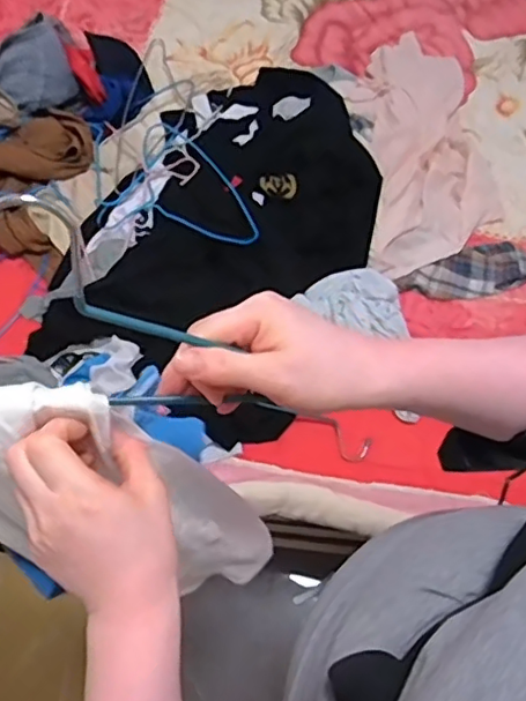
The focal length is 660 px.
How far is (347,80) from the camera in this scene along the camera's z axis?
4.212 ft

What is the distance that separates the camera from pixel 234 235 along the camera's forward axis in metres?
1.04

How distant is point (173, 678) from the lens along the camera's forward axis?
369 mm

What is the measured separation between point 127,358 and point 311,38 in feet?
2.76

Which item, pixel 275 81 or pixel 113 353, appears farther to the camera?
pixel 275 81

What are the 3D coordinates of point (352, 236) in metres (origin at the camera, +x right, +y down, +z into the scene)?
(0.156, -0.200, 1.155)

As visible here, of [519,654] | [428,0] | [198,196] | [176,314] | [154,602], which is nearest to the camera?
[519,654]

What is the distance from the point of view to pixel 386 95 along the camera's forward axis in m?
1.23

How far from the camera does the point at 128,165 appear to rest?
4.047 ft

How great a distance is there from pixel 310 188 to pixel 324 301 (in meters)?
0.23

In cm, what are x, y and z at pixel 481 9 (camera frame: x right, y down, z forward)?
(46.4, -72.2, 140.7)

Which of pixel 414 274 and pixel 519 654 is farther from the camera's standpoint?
pixel 414 274

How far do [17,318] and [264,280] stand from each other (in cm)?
45.3

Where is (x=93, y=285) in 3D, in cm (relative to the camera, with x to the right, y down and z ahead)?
(-28.2, -10.7, 110.9)

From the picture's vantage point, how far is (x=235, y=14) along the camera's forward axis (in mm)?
1468

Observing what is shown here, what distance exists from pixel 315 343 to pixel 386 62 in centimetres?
113.4

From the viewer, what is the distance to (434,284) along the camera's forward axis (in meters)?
1.17

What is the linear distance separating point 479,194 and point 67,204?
76.1 cm

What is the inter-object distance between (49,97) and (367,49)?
658 millimetres

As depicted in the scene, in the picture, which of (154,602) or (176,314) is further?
(176,314)

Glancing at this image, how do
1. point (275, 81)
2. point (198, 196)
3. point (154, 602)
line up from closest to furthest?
point (154, 602)
point (198, 196)
point (275, 81)

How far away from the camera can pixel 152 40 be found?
4.614 ft

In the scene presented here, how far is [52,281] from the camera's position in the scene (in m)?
1.19
